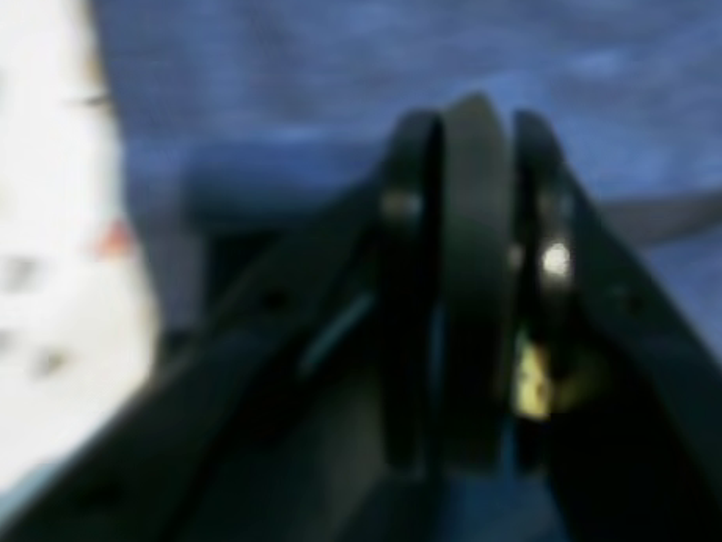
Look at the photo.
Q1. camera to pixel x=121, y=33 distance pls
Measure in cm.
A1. It's roughly 17.2 centimeters from the lens.

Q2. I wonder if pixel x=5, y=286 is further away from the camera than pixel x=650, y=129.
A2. Yes

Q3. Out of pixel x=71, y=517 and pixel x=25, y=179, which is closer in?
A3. That's pixel x=71, y=517.

